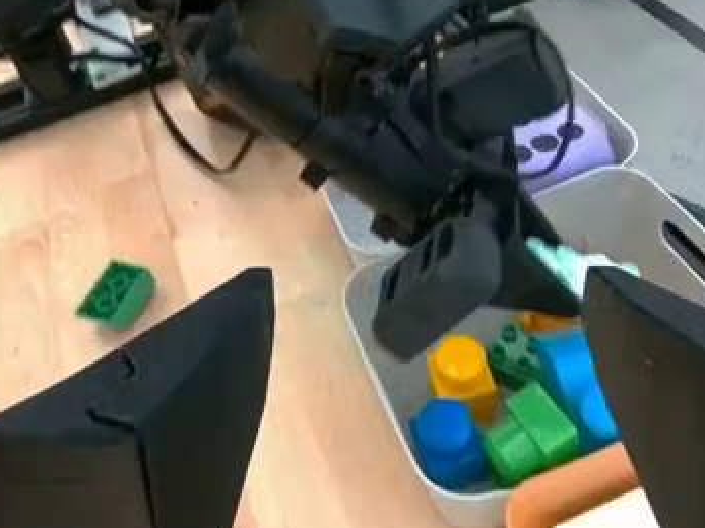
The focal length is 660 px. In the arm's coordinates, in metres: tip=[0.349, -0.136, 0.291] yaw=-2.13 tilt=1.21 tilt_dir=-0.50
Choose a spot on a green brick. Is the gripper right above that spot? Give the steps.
Green brick: at (120, 295)
Spot straight below the gripper: below the image
Offset right in the image ≈ -0.221 m
Offset up in the image ≈ 0.219 m
Image right, in the arm's axes = (cos(yaw), sin(yaw)) = (cos(-2.13), sin(-2.13)) = (-0.531, -0.848)
Image up, in the arm's axes = (-sin(yaw), cos(yaw)) = (0.848, -0.531)
Move = offset right · image right + offset up · image up = -0.221 · (-0.531, -0.848) + 0.219 · (0.848, -0.531) = (0.303, 0.071) m
New position = tip + move = (0.349, -0.136) + (0.303, 0.071) = (0.652, -0.065) m
Length of the move = √(0.303² + 0.071²) = 0.311 m
Lined up (within 0.02 m)? 0.311 ≥ 0.02, so no
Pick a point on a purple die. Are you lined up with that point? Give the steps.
Purple die: at (590, 155)
Spot straight below the gripper: below the image
Offset right in the image ≈ 0.101 m
Offset up in the image ≈ 0.245 m
Image right, in the arm's axes = (cos(yaw), sin(yaw)) = (cos(-2.13), sin(-2.13)) = (-0.531, -0.848)
Image up, in the arm's axes = (-sin(yaw), cos(yaw)) = (0.848, -0.531)
Move = offset right · image right + offset up · image up = 0.101 · (-0.531, -0.848) + 0.245 · (0.848, -0.531) = (0.154, -0.216) m
New position = tip + move = (0.349, -0.136) + (0.154, -0.216) = (0.503, -0.352) m
Length of the move = √(0.154² + (-0.216)²) = 0.265 m
Lined up (within 0.02 m)? 0.265 ≥ 0.02, so no
